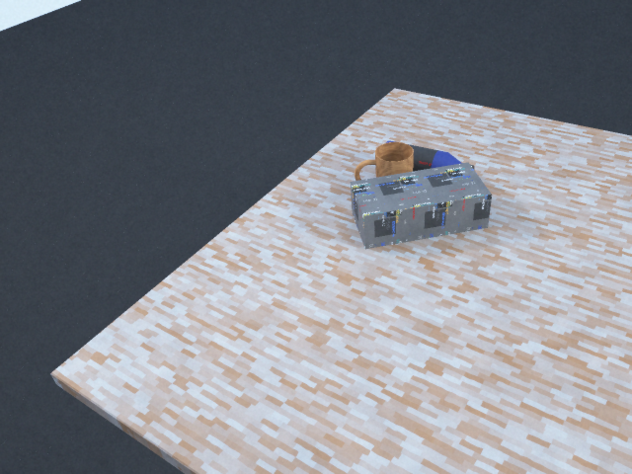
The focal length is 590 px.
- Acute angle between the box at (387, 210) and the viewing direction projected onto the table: 84°
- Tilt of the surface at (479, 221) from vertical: 0°
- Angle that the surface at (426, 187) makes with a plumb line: 90°
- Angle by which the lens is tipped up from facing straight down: 51°
